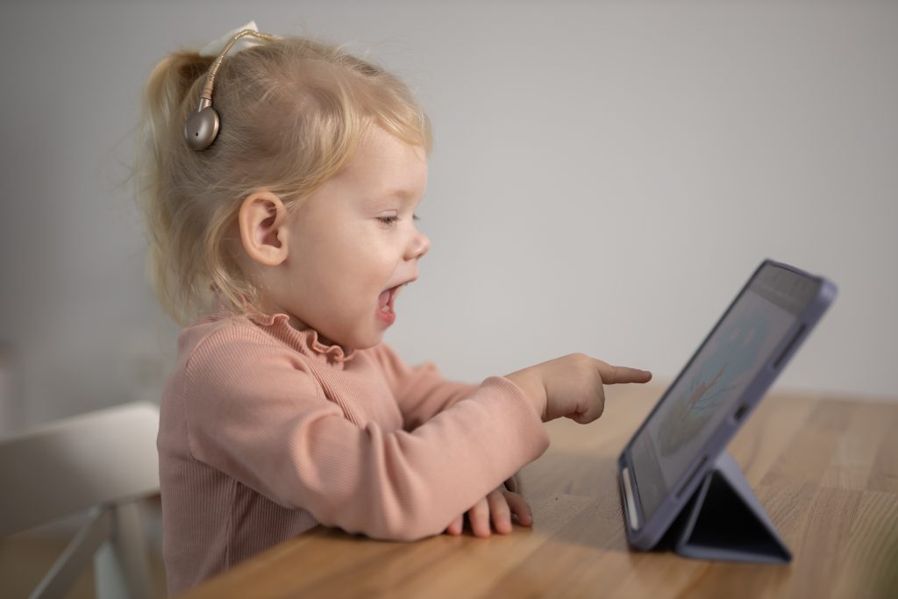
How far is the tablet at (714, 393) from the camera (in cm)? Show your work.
Edge pixels: (765, 260), (712, 560)
Actual size ≈ 20.4 cm
Size in pixels = sqrt((765 - 712)^2 + (560 - 260)^2) = 305 px
Focal length ≈ 890 px
Distance = focal length * actual size / size in pixels = 890 * 20.4 / 305 = 59.5 cm
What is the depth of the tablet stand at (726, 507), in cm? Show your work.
Edge pixels: (674, 552), (790, 552)
Actual size ≈ 7.5 cm
Size in pixels = 790 - 674 = 116 px
Distance = focal length * actual size / size in pixels = 890 * 7.5 / 116 = 57.5 cm
